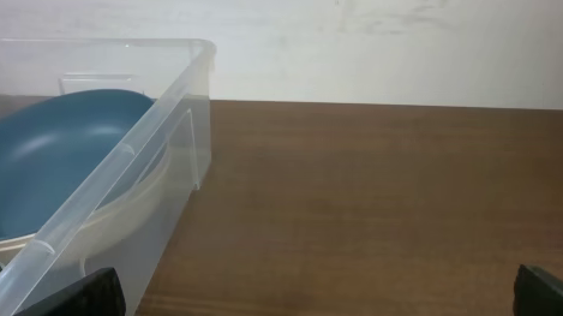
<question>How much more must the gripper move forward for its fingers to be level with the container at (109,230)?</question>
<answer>11 centimeters</answer>
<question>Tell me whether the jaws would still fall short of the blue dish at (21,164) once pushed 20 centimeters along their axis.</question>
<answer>Yes</answer>
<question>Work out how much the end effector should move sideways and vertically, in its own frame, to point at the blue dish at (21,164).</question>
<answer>29 centimeters left / 10 centimeters down</answer>
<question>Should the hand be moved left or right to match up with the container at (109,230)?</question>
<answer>Left</answer>
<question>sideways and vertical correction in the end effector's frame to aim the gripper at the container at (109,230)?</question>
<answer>12 centimeters left / 7 centimeters down</answer>
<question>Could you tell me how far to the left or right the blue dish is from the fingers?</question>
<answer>29 centimeters left</answer>
